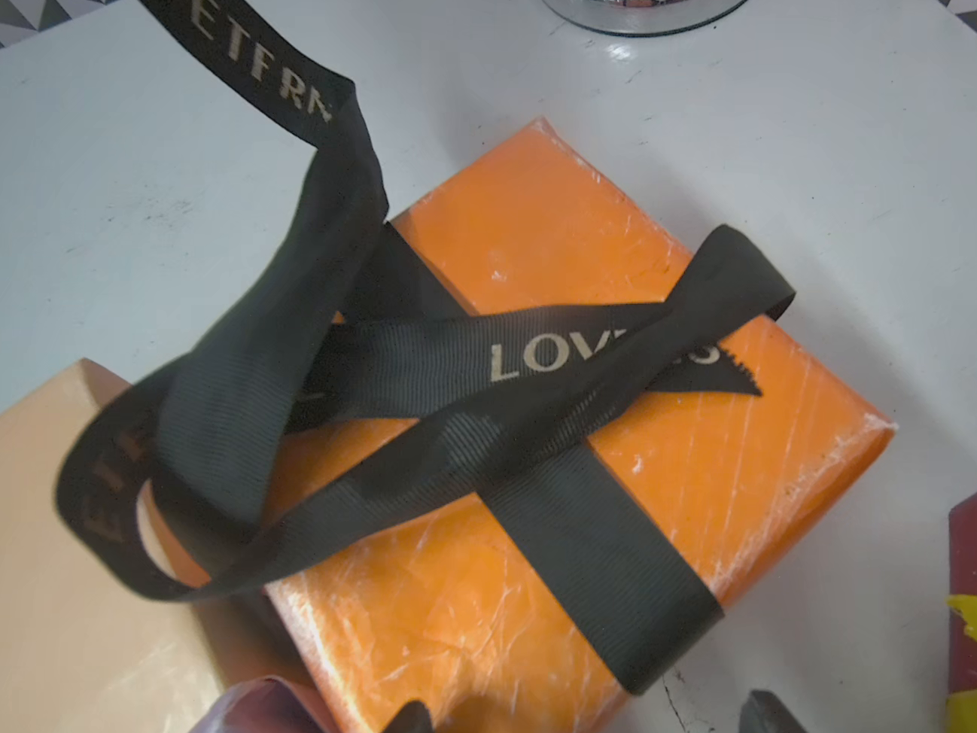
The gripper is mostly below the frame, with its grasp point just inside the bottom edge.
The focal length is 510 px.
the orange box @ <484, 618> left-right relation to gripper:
Left
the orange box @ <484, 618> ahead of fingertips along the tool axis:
1.6 centimeters
